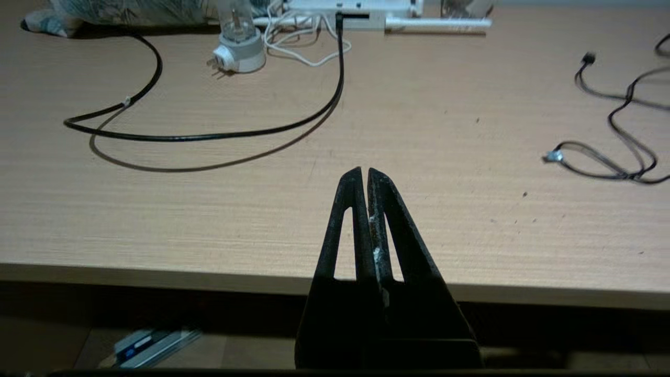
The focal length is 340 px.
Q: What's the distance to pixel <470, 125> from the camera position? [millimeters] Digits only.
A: 395
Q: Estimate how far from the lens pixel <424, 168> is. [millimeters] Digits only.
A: 354
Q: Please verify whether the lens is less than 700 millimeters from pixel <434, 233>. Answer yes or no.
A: yes
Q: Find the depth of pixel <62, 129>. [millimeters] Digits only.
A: 406
